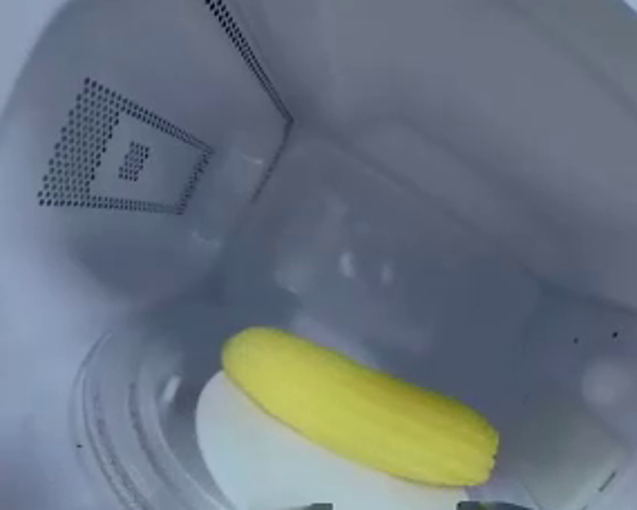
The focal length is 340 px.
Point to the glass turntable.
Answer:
(124, 444)

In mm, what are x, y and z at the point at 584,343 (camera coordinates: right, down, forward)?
(213, 63, 212)

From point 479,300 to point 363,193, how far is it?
14.6cm

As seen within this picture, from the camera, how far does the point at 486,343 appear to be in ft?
0.94

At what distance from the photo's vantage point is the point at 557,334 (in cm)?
24.4

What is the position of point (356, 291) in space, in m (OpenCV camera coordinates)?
(0.033, 0.032, 0.296)

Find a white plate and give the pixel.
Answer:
(260, 452)

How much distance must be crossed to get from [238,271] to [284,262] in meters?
0.04

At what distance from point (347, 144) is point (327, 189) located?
0.04m

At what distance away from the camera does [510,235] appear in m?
0.25

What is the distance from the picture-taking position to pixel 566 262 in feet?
0.71

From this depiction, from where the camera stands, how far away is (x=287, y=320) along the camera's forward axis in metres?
0.29

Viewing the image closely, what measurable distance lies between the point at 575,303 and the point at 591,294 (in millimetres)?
23

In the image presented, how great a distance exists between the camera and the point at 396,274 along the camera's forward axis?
29.6 centimetres

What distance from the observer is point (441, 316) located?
0.29 meters

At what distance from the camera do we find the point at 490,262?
28.8 centimetres
